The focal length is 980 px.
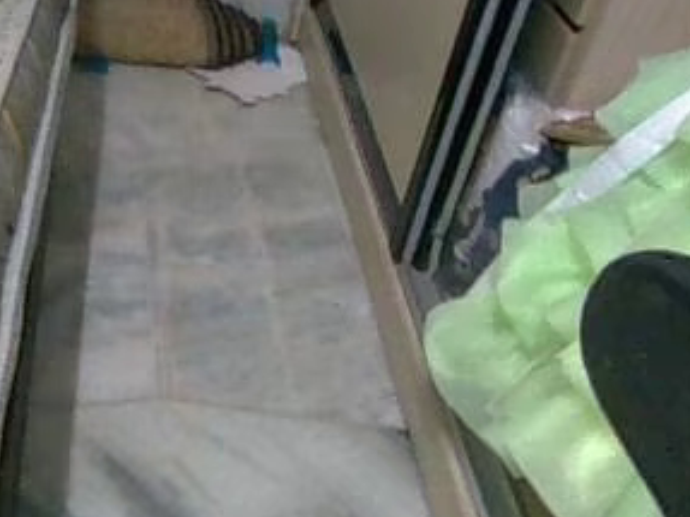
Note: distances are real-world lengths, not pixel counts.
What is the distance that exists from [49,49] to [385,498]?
0.601m

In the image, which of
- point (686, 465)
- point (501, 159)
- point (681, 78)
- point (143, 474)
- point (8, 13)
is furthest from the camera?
point (501, 159)

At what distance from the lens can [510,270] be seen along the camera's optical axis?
0.916 m

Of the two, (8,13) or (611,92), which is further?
(611,92)

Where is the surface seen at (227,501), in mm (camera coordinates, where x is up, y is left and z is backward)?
(-256, 126, -1037)

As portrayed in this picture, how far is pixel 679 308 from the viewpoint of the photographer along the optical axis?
0.296 feet

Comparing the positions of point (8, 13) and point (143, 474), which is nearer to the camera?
point (8, 13)

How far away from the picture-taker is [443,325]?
3.281 feet

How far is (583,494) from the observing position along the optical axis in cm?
78.6

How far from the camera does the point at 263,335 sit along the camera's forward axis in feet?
4.070

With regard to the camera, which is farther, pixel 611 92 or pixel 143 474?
pixel 611 92

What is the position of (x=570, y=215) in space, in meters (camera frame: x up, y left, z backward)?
(0.040, -0.201, -0.910)

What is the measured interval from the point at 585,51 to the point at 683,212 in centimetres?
43.4

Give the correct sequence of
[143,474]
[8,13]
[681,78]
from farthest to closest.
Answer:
[143,474] > [8,13] > [681,78]

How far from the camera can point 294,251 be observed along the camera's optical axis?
138.2 centimetres

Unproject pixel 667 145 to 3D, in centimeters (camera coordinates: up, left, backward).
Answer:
(9.3, -26.0, -83.0)

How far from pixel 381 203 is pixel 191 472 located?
19.12 inches

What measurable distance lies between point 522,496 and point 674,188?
1.266 ft

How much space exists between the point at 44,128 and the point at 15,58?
0.071 meters

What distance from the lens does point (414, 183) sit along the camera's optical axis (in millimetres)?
1225

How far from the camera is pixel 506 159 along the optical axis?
1145mm

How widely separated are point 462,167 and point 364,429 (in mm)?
331

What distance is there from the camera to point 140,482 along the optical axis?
1.027 m
